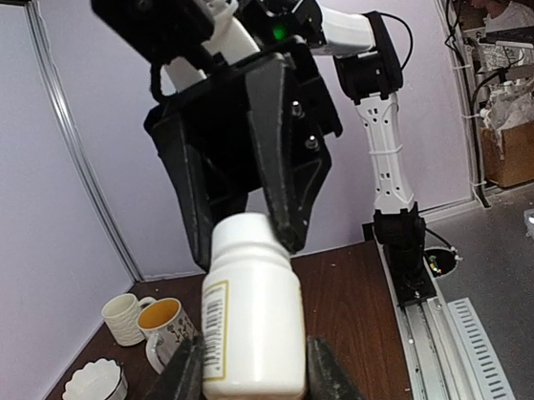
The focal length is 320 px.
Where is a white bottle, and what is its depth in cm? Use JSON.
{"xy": [254, 333], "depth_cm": 8.0}
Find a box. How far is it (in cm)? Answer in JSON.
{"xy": [515, 164], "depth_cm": 62.0}
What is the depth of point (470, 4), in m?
0.479
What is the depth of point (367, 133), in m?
0.475
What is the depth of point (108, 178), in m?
0.889
